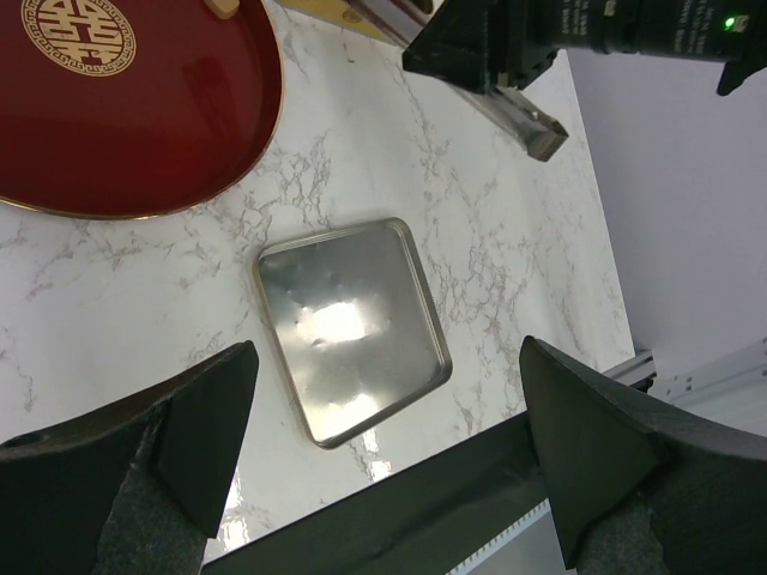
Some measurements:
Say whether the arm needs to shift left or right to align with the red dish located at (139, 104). Left
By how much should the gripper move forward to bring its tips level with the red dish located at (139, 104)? 25.8 centimeters
